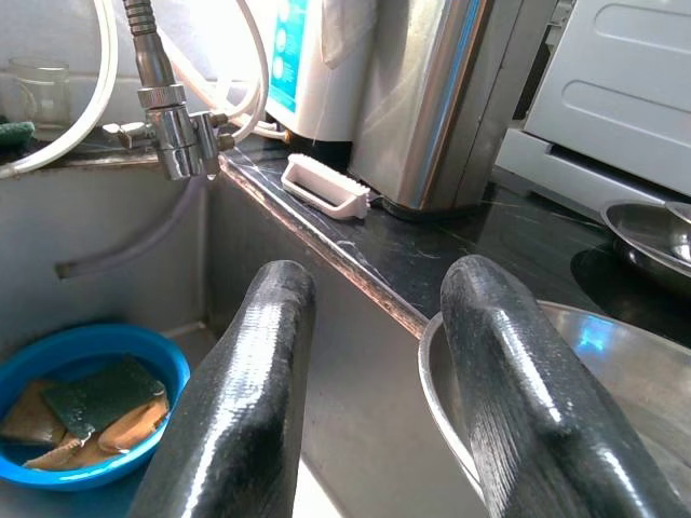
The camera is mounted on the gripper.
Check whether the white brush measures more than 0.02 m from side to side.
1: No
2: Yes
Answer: 2
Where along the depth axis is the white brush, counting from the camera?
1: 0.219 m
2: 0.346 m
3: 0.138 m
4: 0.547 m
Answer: 2
